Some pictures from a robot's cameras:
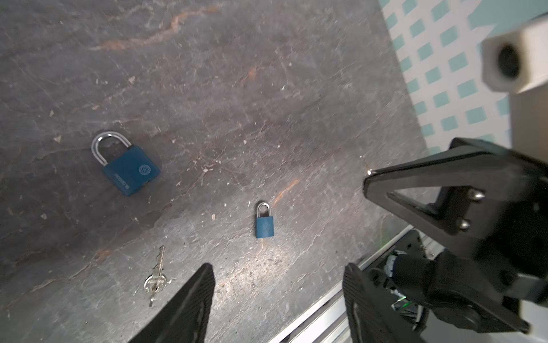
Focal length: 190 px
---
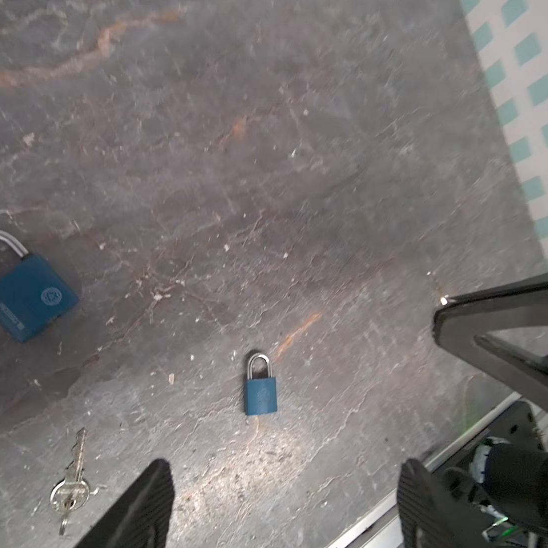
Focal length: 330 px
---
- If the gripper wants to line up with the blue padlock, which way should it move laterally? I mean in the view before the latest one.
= left
